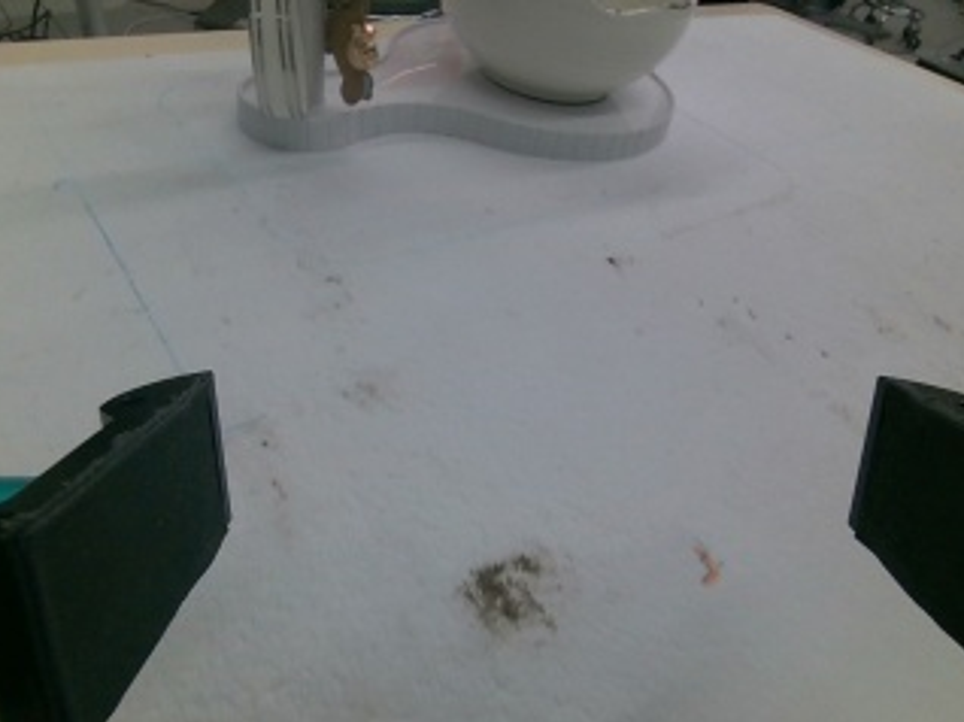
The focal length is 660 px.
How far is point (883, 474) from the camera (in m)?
0.091
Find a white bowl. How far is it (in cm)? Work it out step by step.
Location: (559, 50)
Endpoints: (468, 51), (668, 51)
Size in the image = 668 - 468 = 200 px
Actual size ≈ 10.1 cm
Distance from the camera = focal length * actual size / size in the image = 660 * 10.1 / 200 = 33.3 cm
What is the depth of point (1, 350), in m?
0.188
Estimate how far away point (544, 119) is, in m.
0.331
